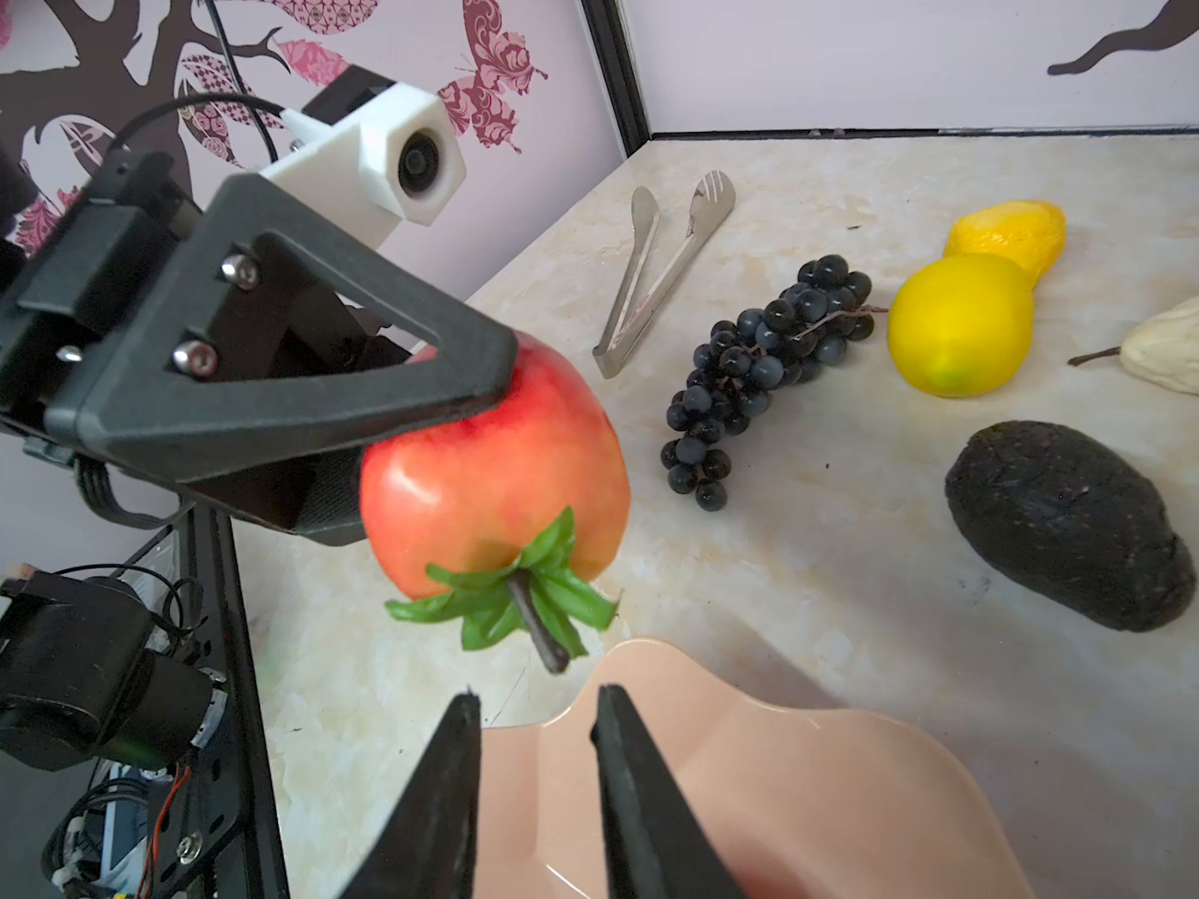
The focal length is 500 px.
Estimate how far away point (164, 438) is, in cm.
9.6
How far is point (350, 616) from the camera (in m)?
0.391
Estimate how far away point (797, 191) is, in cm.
47.9
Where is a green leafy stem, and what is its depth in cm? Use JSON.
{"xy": [533, 594], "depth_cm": 10.3}
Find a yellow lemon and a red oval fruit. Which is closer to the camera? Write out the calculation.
Yellow lemon: at (963, 310), depth ≈ 25.6 cm
Red oval fruit: at (468, 485), depth ≈ 9.6 cm
Compare the depths: 9.6 < 25.6
Answer: red oval fruit
